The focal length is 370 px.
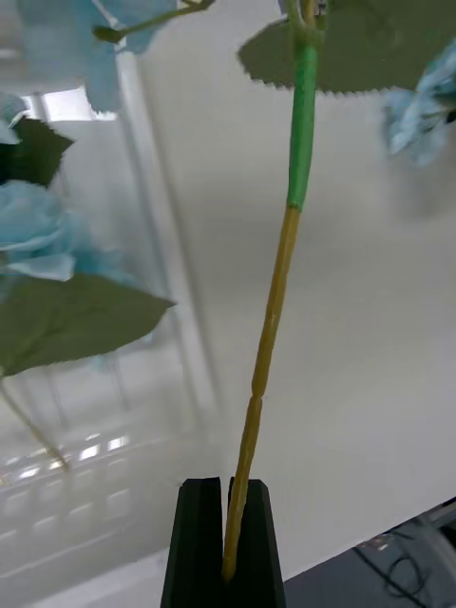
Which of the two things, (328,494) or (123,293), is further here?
(328,494)

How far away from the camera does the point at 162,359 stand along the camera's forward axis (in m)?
0.32

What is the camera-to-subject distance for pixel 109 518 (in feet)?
0.81

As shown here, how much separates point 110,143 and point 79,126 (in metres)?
0.03

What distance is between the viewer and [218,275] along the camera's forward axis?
330 millimetres

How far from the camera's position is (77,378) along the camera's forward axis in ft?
0.98

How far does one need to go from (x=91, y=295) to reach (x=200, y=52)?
22.6 cm

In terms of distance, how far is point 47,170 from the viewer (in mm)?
270

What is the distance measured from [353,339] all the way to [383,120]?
0.21m

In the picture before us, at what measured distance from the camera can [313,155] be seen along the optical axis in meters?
0.34

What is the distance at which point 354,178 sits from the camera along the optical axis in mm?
354

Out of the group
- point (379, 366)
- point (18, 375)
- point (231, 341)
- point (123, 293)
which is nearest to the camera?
point (123, 293)

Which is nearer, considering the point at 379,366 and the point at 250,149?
the point at 250,149

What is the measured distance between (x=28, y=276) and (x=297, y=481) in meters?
0.32

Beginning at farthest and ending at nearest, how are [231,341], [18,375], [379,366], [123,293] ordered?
1. [379,366]
2. [231,341]
3. [18,375]
4. [123,293]

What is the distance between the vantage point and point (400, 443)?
0.41 meters

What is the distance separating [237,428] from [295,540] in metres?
0.15

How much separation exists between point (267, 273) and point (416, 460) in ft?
0.93

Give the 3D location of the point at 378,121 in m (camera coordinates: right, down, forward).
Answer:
(0.146, -0.176, 0.354)

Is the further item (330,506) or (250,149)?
(330,506)

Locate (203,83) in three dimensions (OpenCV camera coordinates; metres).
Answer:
(-0.018, -0.184, 0.307)

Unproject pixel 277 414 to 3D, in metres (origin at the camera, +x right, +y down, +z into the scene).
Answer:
(0.051, 0.108, 0.364)

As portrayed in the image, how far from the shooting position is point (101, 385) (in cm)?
30.5
